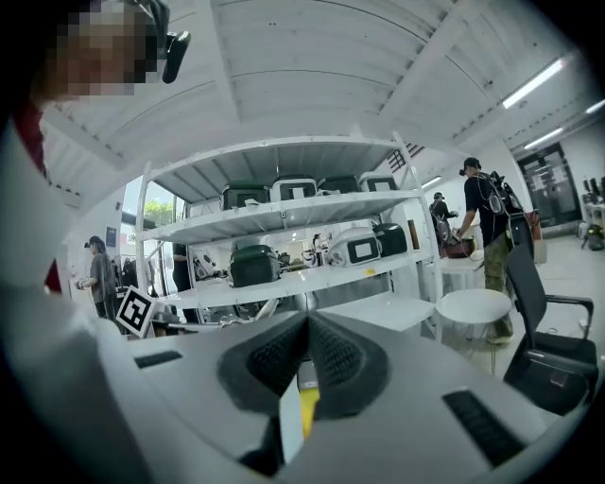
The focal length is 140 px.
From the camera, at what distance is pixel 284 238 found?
514.8 cm

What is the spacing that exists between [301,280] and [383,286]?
3.023 meters

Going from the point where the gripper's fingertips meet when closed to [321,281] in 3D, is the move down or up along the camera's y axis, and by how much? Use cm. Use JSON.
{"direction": "down", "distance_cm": 15.0}

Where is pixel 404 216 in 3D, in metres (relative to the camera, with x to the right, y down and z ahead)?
(0.988, -0.241, 1.279)

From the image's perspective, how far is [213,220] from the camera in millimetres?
657

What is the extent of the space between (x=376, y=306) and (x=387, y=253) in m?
0.484

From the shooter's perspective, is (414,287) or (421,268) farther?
(421,268)

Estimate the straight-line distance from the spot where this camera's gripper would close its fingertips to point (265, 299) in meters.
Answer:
0.623

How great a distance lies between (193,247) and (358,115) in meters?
2.596

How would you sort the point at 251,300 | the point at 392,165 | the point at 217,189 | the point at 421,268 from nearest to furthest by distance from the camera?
the point at 251,300
the point at 217,189
the point at 421,268
the point at 392,165

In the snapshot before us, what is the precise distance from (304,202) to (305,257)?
15.595 ft

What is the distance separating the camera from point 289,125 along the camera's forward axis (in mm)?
1439

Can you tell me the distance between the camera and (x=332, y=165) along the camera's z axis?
1.138m

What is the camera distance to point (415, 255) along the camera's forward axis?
2.568 feet

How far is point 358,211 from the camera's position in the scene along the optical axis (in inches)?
44.96

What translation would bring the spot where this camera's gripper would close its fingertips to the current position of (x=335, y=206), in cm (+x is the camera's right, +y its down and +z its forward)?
(17.6, -25.9, 73.2)

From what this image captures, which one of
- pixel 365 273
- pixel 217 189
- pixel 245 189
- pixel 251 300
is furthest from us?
pixel 217 189

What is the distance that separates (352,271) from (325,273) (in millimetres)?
188

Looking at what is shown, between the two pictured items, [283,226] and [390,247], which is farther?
[283,226]

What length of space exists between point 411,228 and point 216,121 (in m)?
4.940

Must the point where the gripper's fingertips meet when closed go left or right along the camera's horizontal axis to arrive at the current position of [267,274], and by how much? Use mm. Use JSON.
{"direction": "left", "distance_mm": 245}

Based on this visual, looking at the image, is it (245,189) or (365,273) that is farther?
(245,189)

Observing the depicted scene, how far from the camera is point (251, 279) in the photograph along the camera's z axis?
0.845 meters

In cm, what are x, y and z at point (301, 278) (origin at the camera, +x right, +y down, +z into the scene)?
(-3.7, 23.2, 85.2)

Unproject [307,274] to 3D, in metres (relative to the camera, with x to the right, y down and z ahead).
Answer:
(0.004, 0.230, 0.944)

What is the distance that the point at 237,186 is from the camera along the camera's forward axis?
79.4 cm

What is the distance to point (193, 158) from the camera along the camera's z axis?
2.231 feet
